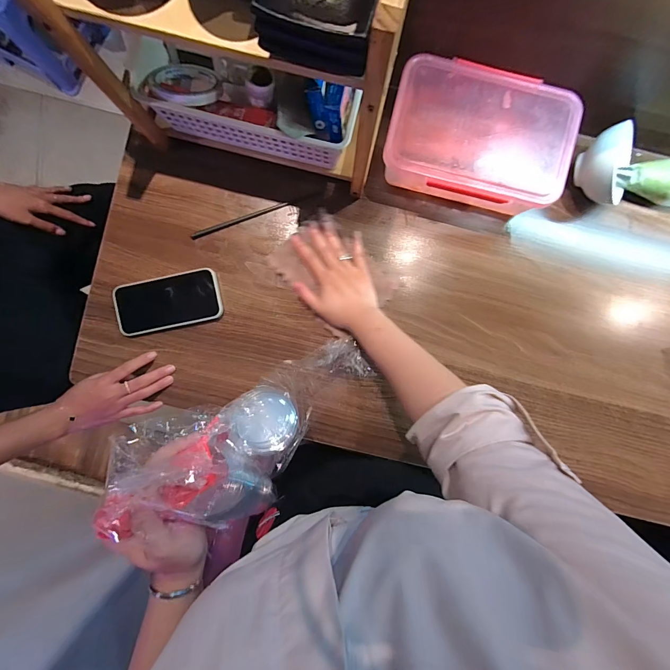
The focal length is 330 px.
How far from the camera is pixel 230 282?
0.543 m

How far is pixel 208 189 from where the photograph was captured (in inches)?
21.05

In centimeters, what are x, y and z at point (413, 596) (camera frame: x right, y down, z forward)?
(4.4, 14.6, 18.4)

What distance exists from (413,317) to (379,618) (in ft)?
1.364

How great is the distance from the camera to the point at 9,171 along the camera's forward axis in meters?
1.259

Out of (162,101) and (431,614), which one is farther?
(162,101)

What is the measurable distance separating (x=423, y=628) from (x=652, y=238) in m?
0.686

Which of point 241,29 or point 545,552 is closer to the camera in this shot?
point 545,552

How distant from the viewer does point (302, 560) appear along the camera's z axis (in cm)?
22.0

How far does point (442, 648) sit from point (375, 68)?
390mm

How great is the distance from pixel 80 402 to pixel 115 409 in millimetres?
45

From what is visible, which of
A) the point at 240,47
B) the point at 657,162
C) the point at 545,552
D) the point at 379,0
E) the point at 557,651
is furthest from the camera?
the point at 657,162

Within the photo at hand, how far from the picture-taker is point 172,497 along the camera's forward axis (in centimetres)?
27.7

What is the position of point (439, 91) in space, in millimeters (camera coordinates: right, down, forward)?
(146, -338, 458)

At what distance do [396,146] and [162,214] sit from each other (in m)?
0.380

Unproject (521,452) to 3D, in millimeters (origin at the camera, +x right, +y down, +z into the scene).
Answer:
(160, 102, 283)

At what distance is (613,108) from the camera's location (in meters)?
0.469

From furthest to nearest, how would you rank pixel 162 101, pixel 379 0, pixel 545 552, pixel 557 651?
pixel 162 101 → pixel 379 0 → pixel 545 552 → pixel 557 651

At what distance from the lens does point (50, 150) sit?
1228mm

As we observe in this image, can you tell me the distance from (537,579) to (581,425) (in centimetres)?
46.9

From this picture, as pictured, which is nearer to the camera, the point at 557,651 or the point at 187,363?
the point at 557,651

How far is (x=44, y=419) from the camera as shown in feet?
1.529

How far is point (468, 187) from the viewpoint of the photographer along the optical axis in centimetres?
46.2
